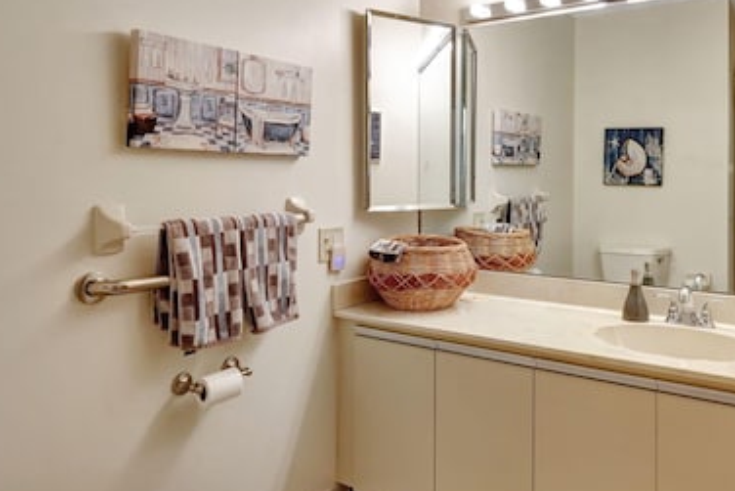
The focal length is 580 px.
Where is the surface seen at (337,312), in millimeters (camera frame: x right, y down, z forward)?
(-100, 238, 2222)

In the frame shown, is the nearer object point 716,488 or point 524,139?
point 716,488

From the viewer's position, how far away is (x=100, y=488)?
164cm

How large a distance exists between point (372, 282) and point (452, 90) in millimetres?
882

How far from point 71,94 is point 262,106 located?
0.54 metres

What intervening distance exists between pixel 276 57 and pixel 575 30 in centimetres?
113

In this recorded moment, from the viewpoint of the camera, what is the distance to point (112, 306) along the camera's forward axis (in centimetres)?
164

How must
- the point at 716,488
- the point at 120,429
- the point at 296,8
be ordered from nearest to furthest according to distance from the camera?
1. the point at 716,488
2. the point at 120,429
3. the point at 296,8

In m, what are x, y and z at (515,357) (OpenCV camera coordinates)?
(0.45, 0.33, 1.74)

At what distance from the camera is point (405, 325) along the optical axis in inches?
78.6

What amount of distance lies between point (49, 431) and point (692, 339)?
1.78 metres

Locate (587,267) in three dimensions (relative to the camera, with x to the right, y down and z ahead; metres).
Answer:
(0.84, 0.08, 2.16)

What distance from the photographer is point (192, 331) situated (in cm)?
164

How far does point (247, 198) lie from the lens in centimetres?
189

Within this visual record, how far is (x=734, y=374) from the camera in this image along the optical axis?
1364 millimetres

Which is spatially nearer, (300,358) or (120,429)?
(120,429)

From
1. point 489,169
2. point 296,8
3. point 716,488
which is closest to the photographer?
point 716,488

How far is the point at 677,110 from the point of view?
1.89m

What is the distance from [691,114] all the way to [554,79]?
54 cm

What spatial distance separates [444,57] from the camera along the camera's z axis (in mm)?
2387

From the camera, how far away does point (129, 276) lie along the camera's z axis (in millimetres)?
1653

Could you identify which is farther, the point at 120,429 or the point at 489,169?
the point at 489,169

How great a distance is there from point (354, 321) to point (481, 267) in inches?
24.0
